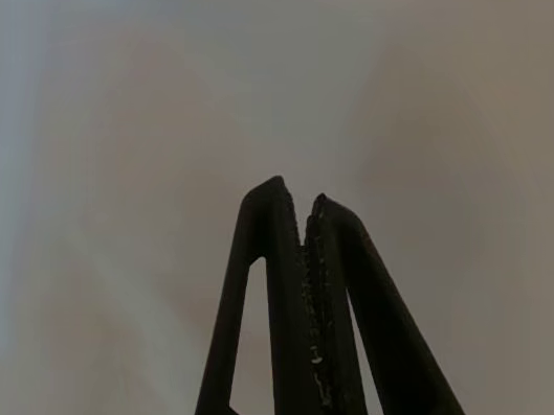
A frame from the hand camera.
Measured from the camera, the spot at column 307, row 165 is 5.7 in away.
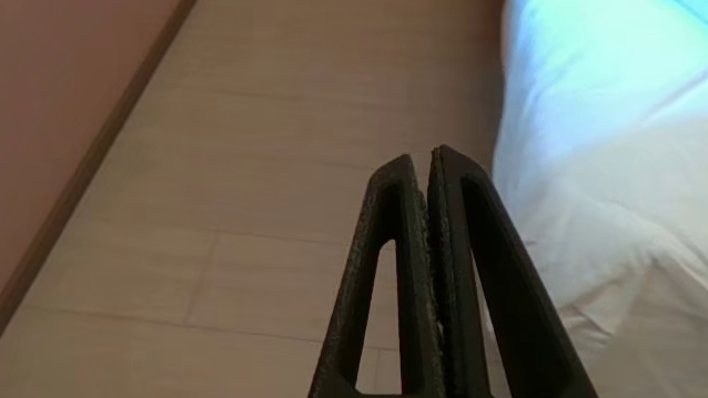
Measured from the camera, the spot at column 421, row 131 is 55.1 in away.
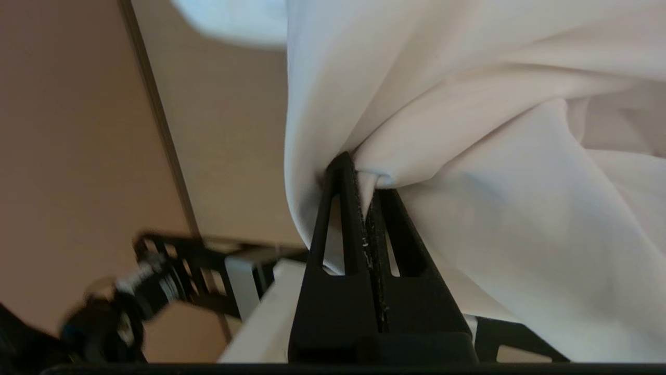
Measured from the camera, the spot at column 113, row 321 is 20.0 in away.
